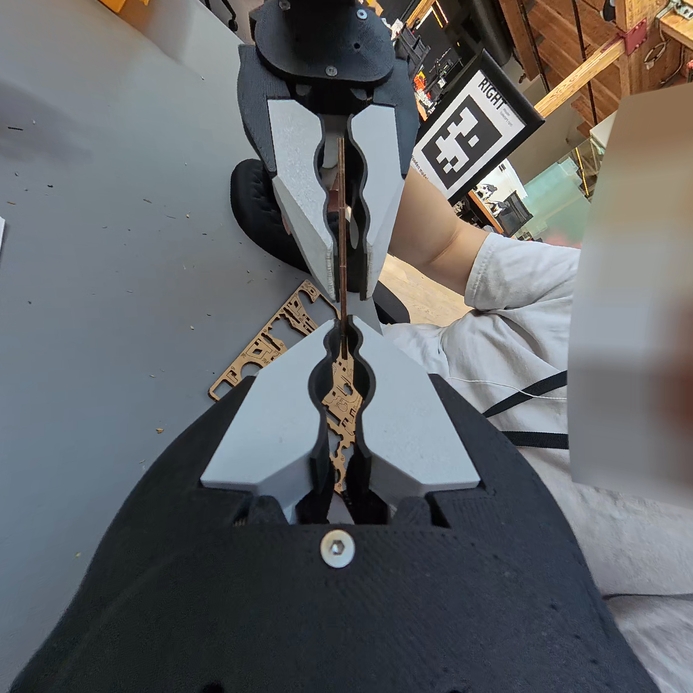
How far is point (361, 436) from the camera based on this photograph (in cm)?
7.5

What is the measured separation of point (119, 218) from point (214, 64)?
13.10 inches

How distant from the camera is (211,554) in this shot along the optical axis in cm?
4.9

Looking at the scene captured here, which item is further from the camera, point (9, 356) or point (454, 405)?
point (9, 356)

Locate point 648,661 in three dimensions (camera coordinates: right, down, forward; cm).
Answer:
(22.1, 23.1, 21.3)

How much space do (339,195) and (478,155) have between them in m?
0.73

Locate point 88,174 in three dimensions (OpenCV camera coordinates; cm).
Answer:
(-16.8, -11.2, 18.9)

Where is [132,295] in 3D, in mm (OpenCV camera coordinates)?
(-128, -30, 174)

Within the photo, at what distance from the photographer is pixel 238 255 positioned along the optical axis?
252 millimetres

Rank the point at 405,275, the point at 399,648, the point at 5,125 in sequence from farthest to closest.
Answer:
the point at 405,275 → the point at 5,125 → the point at 399,648

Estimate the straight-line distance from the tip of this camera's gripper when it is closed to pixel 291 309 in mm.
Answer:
125

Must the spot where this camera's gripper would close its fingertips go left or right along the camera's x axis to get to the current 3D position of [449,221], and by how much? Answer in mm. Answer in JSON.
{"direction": "right", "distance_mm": 140}

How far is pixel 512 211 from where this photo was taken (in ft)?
10.37

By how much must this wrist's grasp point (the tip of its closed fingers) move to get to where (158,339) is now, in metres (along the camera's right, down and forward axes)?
(-0.112, 0.010, 0.021)

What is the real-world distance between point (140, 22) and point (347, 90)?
1.086ft

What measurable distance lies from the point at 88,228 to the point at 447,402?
22.2 cm

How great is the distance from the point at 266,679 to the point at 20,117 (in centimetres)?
29.4

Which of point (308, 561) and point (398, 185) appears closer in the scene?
point (308, 561)

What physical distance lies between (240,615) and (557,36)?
7638 millimetres

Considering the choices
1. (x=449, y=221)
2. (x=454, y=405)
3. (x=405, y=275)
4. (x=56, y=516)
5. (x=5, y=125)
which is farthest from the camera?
(x=405, y=275)

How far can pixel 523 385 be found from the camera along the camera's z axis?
0.34 m

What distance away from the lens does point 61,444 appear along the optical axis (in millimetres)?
125

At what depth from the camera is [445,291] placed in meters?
3.20

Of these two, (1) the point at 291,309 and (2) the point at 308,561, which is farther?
(1) the point at 291,309

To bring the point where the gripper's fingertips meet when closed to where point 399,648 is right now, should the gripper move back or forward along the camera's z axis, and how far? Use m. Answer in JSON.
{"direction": "back", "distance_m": 0.113}

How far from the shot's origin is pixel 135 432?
0.478ft

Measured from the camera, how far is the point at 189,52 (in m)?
0.34
